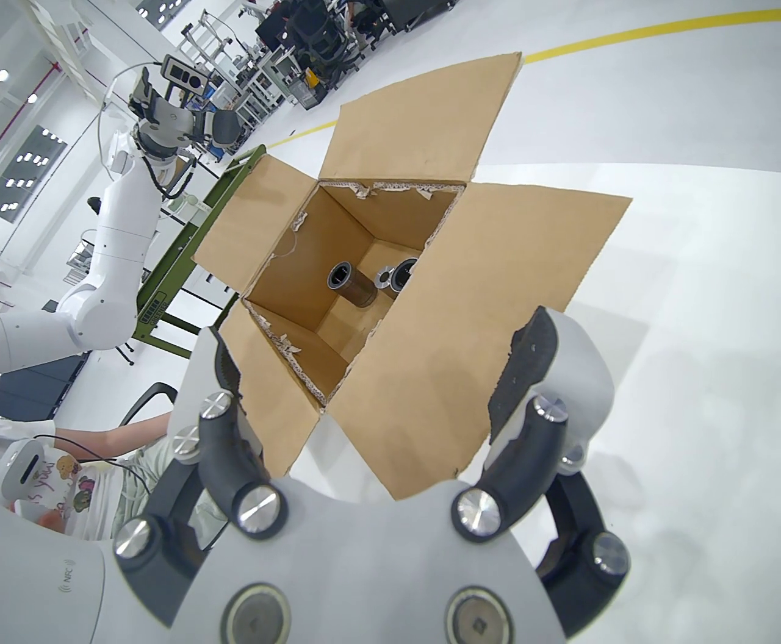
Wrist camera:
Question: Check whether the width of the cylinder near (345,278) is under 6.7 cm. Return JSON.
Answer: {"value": true}

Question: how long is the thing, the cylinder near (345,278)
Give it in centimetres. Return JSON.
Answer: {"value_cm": 8.3}

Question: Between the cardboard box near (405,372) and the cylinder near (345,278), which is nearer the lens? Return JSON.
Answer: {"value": "cardboard box"}

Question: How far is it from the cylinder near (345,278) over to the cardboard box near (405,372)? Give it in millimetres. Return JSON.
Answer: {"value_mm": 269}

